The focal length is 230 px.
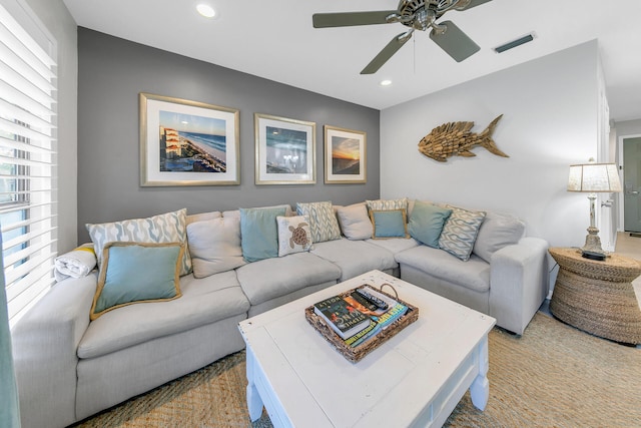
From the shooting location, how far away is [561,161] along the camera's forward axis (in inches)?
86.6

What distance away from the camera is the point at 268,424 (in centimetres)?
120

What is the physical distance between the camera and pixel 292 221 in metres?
2.39

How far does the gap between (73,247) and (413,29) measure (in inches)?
110

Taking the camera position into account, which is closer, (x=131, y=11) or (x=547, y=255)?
(x=131, y=11)

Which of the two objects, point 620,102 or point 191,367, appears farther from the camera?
point 620,102

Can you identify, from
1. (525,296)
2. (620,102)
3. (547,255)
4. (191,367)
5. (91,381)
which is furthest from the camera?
(620,102)

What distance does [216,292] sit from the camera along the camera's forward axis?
159 cm

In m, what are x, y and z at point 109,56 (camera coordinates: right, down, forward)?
(-1.73, -1.29, 1.92)

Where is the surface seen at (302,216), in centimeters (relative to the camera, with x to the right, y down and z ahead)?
(-20, 2, 262)

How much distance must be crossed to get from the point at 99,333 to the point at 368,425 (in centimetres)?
135

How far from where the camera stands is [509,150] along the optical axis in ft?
8.21

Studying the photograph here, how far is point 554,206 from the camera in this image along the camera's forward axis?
2.25 meters

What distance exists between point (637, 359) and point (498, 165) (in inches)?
72.4

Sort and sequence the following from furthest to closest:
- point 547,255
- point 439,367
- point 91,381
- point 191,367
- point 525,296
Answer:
point 547,255 → point 525,296 → point 191,367 → point 91,381 → point 439,367

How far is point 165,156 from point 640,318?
3.98m

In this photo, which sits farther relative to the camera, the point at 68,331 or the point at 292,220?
the point at 292,220

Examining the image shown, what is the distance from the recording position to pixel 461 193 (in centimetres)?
293

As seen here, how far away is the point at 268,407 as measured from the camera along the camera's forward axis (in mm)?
991

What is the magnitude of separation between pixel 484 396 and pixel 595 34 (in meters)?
2.86

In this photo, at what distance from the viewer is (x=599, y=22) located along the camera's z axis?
5.80ft

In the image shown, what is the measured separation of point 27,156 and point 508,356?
337 cm

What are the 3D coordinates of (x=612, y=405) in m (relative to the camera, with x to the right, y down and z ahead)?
(1.57, 1.03, 1.26)
